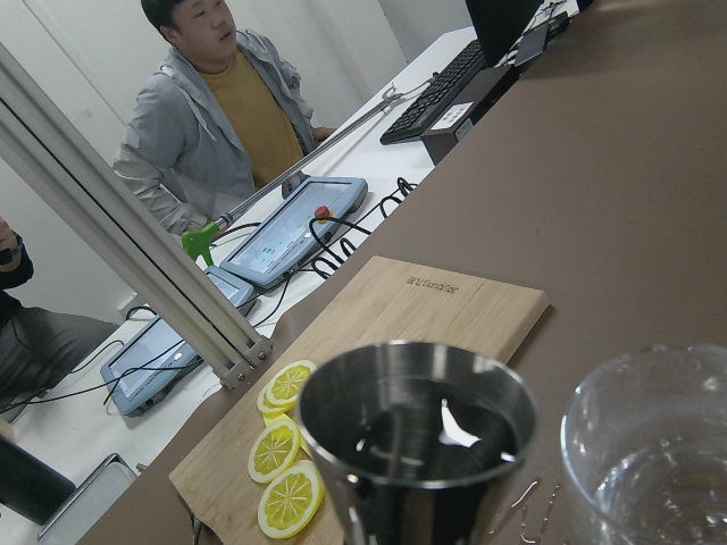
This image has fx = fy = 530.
- the point at (x=110, y=110) farther than the point at (x=650, y=240) by: 175.1 centimetres
- est. distance the point at (x=298, y=514) to the point at (x=3, y=313): 128.6 centimetres
- how much farther the point at (x=592, y=258) is than the point at (x=688, y=291): 7.5 centimetres
- estimated 3D distance, the point at (x=592, y=258) to the point at (x=688, y=291): 9.1 centimetres
- range to the point at (x=3, y=313): 134.6 centimetres
- distance between the point at (x=473, y=349) and the point at (x=110, y=110): 224.1 centimetres
